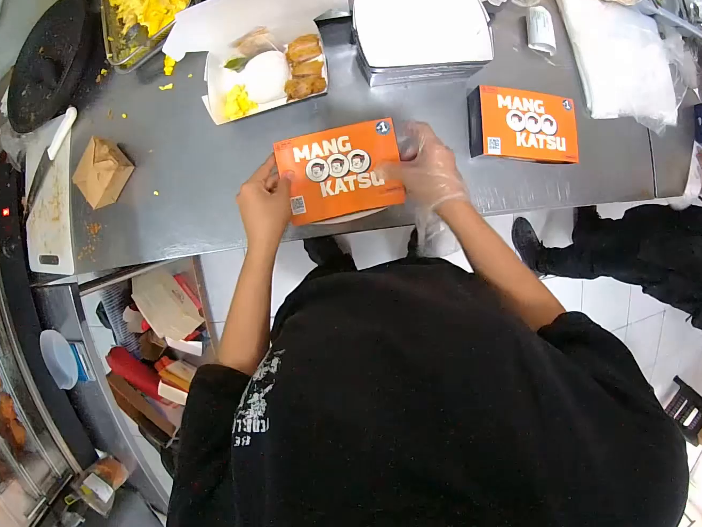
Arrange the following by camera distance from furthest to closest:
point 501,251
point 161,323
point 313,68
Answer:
point 161,323 → point 313,68 → point 501,251

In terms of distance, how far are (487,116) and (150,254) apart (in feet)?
2.057

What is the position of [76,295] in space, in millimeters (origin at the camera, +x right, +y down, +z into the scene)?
(-659, 85, 575)

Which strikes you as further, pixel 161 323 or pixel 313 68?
pixel 161 323

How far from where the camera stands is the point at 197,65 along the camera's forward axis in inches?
18.09

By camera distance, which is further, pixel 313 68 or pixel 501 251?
pixel 313 68

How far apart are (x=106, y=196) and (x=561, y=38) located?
0.901 m

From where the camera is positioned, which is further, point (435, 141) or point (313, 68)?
point (313, 68)

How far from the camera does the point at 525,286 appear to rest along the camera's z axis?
0.338 meters

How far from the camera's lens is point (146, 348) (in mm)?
1302

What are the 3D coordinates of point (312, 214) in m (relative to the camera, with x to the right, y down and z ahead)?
(-0.056, -0.070, 0.464)

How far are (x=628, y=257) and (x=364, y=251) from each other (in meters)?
0.979

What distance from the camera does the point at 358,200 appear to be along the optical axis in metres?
0.458

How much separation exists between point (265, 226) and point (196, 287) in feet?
3.483

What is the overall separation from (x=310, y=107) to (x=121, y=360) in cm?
149.1

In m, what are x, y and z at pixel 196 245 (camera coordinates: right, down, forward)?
(-0.278, -0.031, 0.542)

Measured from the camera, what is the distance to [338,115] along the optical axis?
492 millimetres

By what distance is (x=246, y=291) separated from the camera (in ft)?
1.267

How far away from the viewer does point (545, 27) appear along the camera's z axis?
38.8 cm

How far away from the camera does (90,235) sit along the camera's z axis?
1.740 ft

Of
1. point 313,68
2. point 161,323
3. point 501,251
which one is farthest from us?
point 161,323

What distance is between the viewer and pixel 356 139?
16.95 inches

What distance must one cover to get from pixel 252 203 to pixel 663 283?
103.3 centimetres
